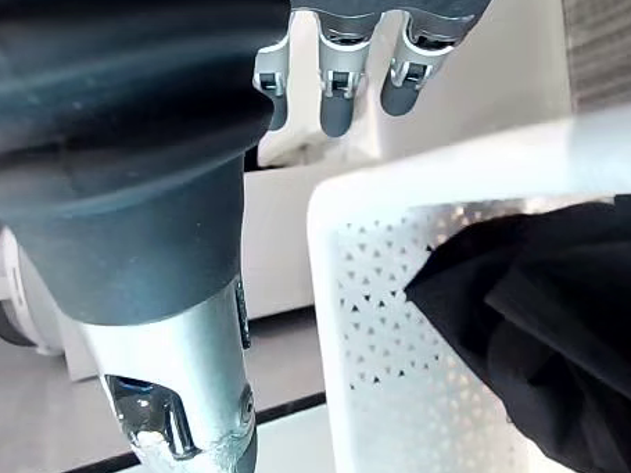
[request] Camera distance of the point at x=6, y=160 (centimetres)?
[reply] 4.8 centimetres or so.
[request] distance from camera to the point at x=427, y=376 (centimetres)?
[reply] Around 23.5 centimetres.
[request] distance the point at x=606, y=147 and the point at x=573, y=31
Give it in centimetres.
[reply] I get 73.6 centimetres.
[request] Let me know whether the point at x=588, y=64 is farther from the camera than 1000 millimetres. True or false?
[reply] false
